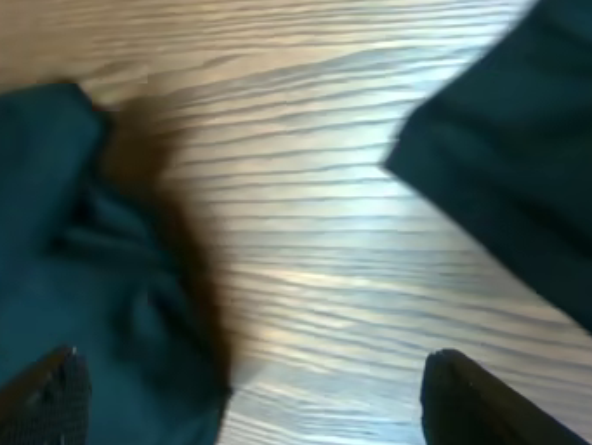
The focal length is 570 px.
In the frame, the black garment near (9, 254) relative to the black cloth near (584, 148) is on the left.
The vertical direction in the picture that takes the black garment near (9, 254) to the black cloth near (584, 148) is up.
